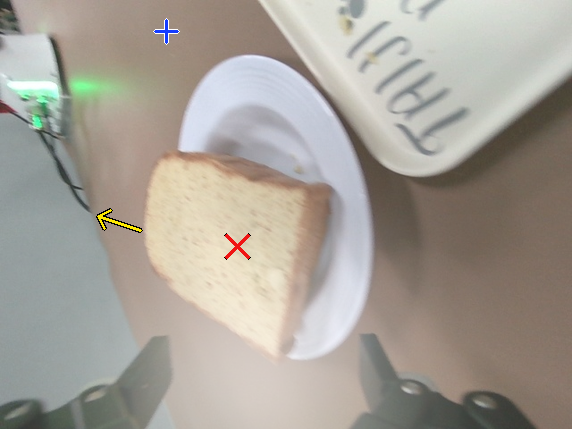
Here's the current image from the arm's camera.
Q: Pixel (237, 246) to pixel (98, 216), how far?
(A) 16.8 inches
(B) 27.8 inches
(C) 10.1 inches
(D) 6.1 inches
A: B
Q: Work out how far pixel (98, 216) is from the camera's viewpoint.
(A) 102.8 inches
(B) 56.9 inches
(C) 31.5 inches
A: C
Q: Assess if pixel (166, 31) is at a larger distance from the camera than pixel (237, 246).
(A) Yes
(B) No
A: A
